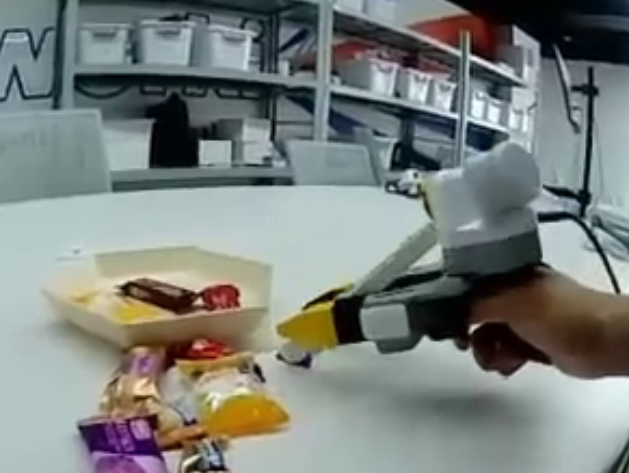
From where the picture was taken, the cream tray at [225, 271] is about 48cm away.
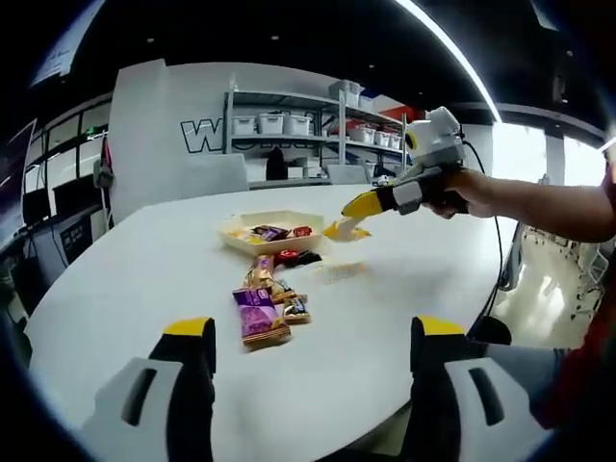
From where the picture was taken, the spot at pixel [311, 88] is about 274cm away.
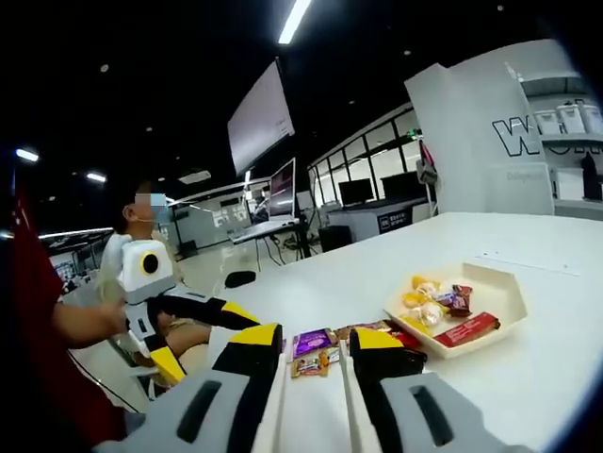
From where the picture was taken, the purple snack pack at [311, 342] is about 23cm away.
